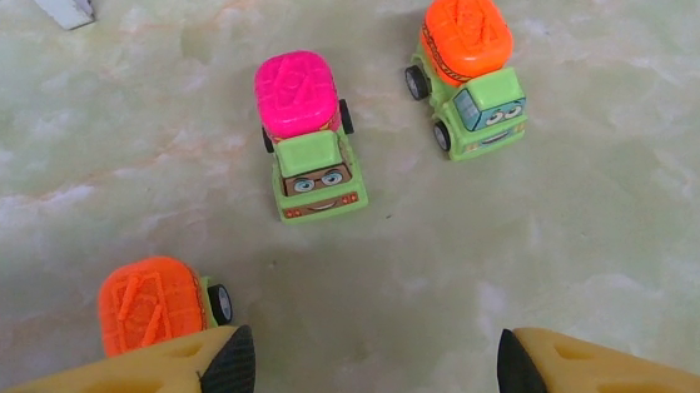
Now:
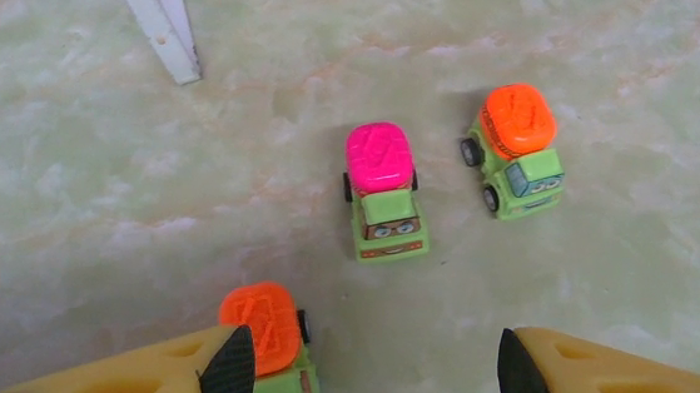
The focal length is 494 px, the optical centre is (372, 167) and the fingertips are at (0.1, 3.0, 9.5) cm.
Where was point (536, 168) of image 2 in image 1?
[490, 93]
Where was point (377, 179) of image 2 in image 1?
[291, 120]
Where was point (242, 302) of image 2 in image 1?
[124, 283]
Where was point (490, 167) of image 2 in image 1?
[438, 98]
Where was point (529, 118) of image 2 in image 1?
[477, 31]
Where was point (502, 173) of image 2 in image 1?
[451, 103]
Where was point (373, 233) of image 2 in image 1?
[293, 187]
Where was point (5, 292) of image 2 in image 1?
out of view
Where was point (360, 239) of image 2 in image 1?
[280, 196]
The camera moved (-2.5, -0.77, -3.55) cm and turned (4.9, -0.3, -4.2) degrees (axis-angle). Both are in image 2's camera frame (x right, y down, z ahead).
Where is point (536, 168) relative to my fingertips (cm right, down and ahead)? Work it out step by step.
Match in image 1: (490, 93)
Lens distortion: small
Without the rotation = (490, 93) rotated by (-4.9, 0.3, 4.2) degrees = (495, 144)
Disparity in x = 495 - 536 = -41 px
Pixels from centre = 495 - 372 = 123 px
Depth = (focal length * move right - pixels from centre * move ahead) / disparity = (494 * (-2.5) - 123 * (-3.55)) / (-41) = (-1235 - (-436.65)) / (-41) = -798.35 / (-41) = 19.5 cm
Right of the camera = (x - centre x) * depth / focal length = (536 - 372) * 19.5 / 494 = 6.5 cm
Down from the camera = (y - centre y) * depth / focal length = (168 - 167) * 19.5 / 494 = 0.0 cm
From the fingertips = (right, down, depth) - fingertips = (6.5, 0.0, 19.5) - (0.1, 3.0, 9.5) = (6.4, -3.0, 10.0) cm
Would closing now pinch that exact spot? no
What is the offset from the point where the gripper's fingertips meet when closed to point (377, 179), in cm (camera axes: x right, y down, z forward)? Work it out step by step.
Match in image 1: (291, 120)
Lens distortion: small
Without the rotation = (291, 120) rotated by (-4.9, 0.3, 4.2) degrees = (296, 157)
Disparity in x = 296 - 377 = -81 px
Pixels from centre = 296 - 372 = -76 px
Depth = (focal length * move right - pixels from centre * move ahead) / disparity = (494 * (-2.5) - (-76) * (-3.55)) / (-81) = (-1235 - 269.8) / (-81) = -1504.8 / (-81) = 18.6 cm
Right of the camera = (x - centre x) * depth / focal length = (377 - 372) * 18.6 / 494 = 0.2 cm
Down from the camera = (y - centre y) * depth / focal length = (179 - 167) * 18.6 / 494 = 0.5 cm
From the fingertips = (right, down, depth) - fingertips = (0.2, 0.5, 18.6) - (0.1, 3.0, 9.5) = (0.1, -2.5, 9.1) cm
Would closing now pinch that exact spot? no
